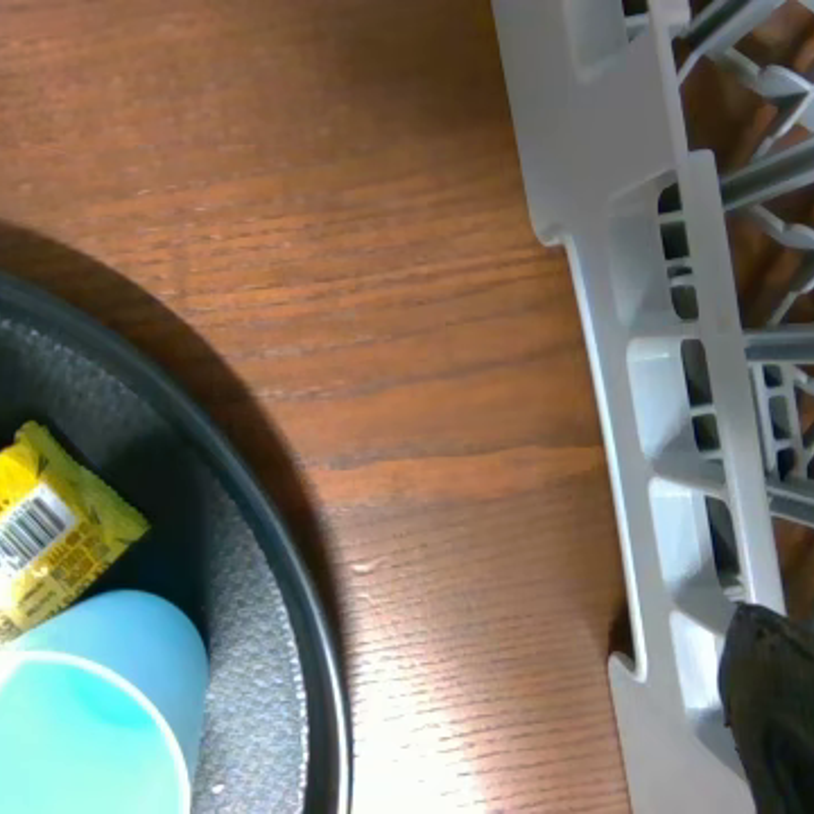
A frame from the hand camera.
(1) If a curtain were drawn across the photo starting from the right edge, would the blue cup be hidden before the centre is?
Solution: no
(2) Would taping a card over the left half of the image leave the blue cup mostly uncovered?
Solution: no
